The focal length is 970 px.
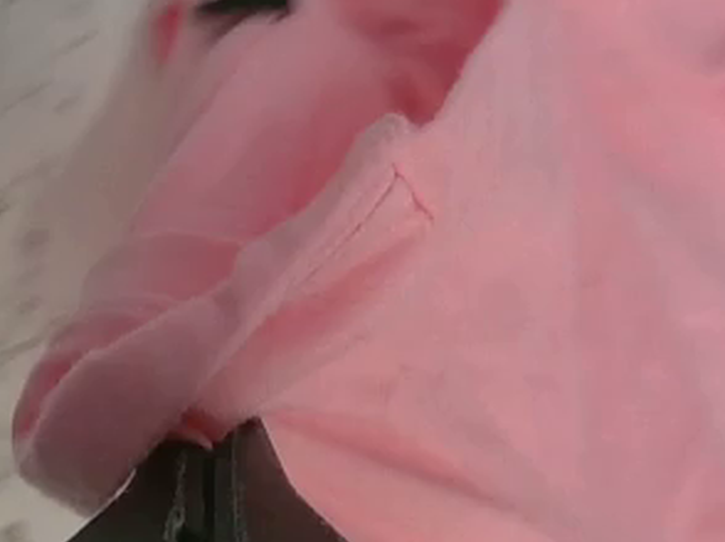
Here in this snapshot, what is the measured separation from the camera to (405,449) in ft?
0.964

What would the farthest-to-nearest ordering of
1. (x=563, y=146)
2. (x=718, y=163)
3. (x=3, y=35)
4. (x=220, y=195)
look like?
(x=718, y=163) > (x=563, y=146) > (x=220, y=195) > (x=3, y=35)

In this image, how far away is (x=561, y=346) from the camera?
0.346 m

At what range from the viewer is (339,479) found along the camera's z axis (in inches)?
11.04

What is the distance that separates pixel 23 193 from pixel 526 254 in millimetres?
172

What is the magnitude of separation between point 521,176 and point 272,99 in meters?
0.104

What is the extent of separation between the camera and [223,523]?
96 millimetres

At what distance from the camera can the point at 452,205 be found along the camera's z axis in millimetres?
303

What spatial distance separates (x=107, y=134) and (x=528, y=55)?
6.00 inches

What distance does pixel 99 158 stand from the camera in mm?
240

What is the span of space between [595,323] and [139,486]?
0.906 feet

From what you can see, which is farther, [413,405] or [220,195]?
[413,405]

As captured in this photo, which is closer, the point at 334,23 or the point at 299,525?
the point at 299,525

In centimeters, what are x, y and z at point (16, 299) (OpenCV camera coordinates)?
(-8.5, 0.7, 22.8)

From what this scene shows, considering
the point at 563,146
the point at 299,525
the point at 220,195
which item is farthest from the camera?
the point at 563,146

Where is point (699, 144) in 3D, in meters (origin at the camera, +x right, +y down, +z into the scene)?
(0.129, -0.049, 0.399)

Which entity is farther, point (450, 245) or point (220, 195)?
point (450, 245)

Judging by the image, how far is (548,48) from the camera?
13.32 inches

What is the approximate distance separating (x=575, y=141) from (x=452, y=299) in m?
0.082

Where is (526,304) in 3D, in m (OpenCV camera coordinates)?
(0.053, 0.011, 0.333)

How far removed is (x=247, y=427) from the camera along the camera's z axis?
133 millimetres

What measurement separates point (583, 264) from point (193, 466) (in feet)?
0.855

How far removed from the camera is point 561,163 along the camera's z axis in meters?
0.344
